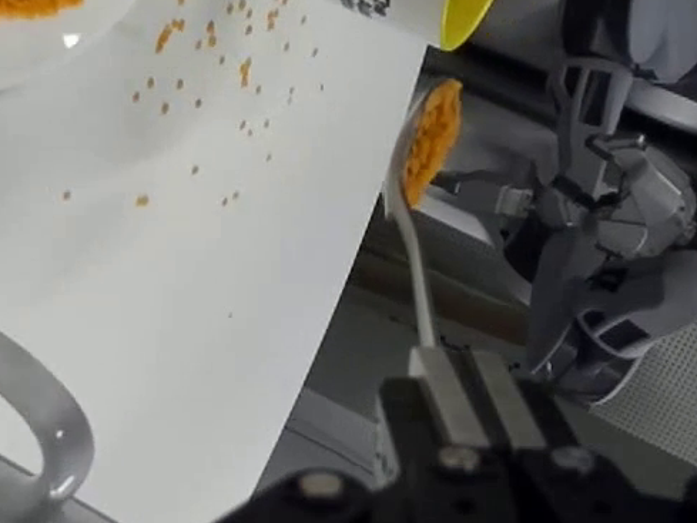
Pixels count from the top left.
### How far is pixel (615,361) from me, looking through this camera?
About 134.1 cm

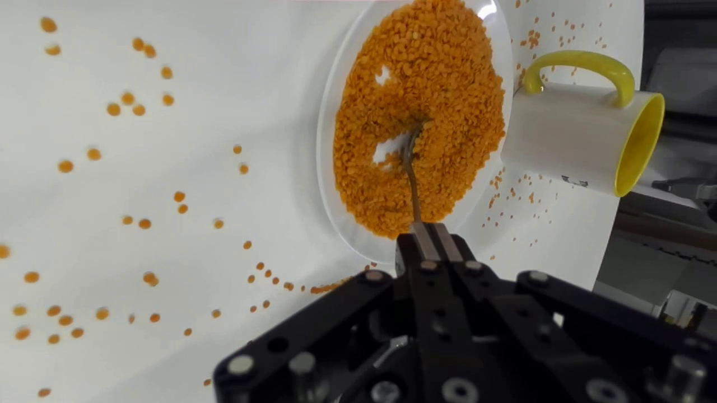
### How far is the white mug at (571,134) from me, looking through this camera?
About 29.1 cm

